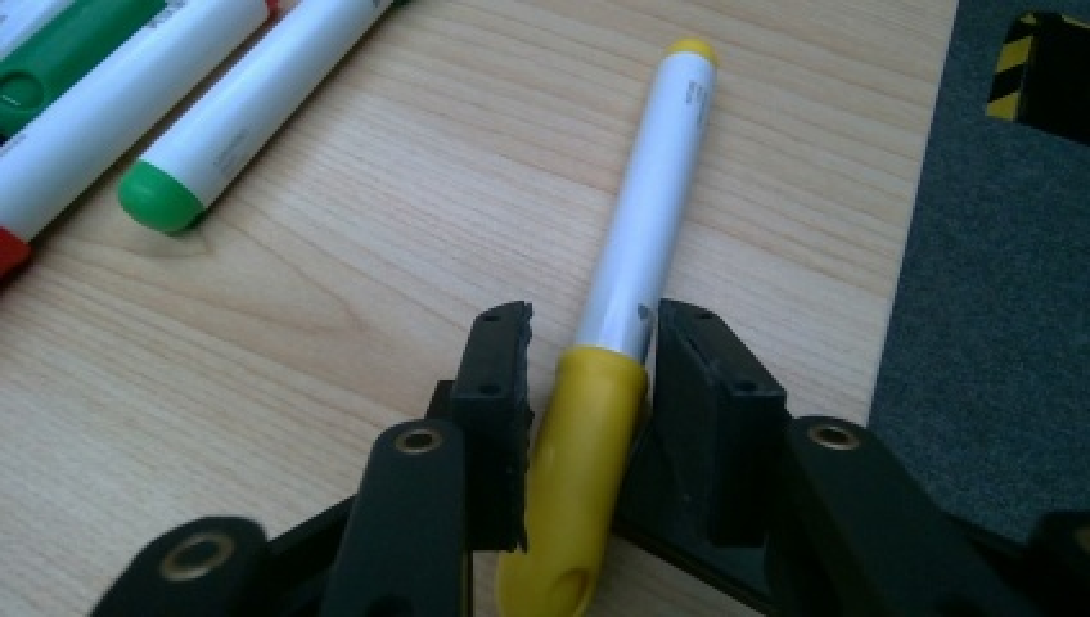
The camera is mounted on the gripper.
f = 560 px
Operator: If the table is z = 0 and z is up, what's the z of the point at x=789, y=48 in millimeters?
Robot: 0 mm.
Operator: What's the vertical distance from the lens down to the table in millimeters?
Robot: 112 mm.
